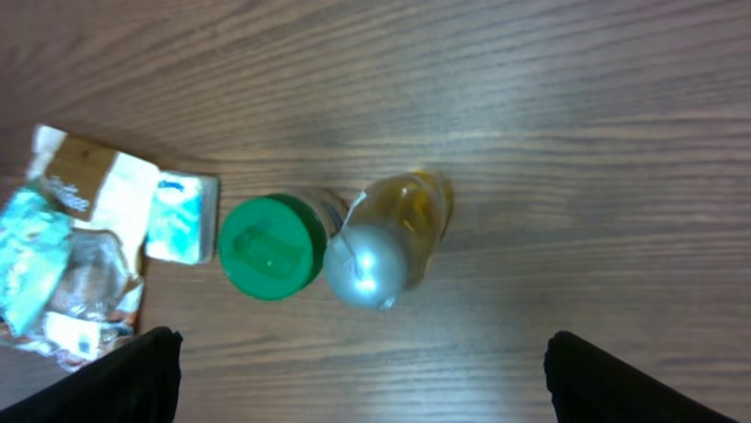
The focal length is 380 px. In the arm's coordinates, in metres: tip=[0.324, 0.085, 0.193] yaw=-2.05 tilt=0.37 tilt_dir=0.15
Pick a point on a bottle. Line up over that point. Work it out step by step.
Bottle: pixel (379, 252)
Spot straight below the gripper: (399, 292)
Error right in the picture ≈ -0.007 m
Error up in the picture ≈ 0.016 m
Picture right, in the arm's axes = (cos(yaw), sin(yaw)) = (cos(-2.05), sin(-2.05)) = (-0.461, -0.887)
Picture up, in the arm's axes = (-sin(yaw), cos(yaw)) = (0.887, -0.461)
Move = error right × picture right + error up × picture up = -0.007 × (-0.461, -0.887) + 0.016 × (0.887, -0.461) = (0.017, -0.001) m
Target = tip + move = (0.324, 0.085) + (0.017, -0.001) = (0.341, 0.084) m
Distance to move = √(0.017² + (-0.001)²) = 0.017 m
Lined up already (within 0.02 m)? 0.017 < 0.02, so yes
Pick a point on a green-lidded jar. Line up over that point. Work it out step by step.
Green-lidded jar: pixel (279, 227)
Spot straight below the gripper: (399, 292)
Error right in the picture ≈ -0.086 m
Error up in the picture ≈ 0.006 m
Picture right, in the arm's axes = (cos(yaw), sin(yaw)) = (cos(-2.05), sin(-2.05)) = (-0.461, -0.887)
Picture up, in the arm's axes = (-sin(yaw), cos(yaw)) = (0.887, -0.461)
Move = error right × picture right + error up × picture up = -0.086 × (-0.461, -0.887) + 0.006 × (0.887, -0.461) = (0.045, 0.074) m
Target = tip + move = (0.324, 0.085) + (0.045, 0.074) = (0.369, 0.159) m
Distance to move = √(0.045² + 0.074²) = 0.087 m
Lined up already (within 0.02 m)? 0.087 ≥ 0.02, so no
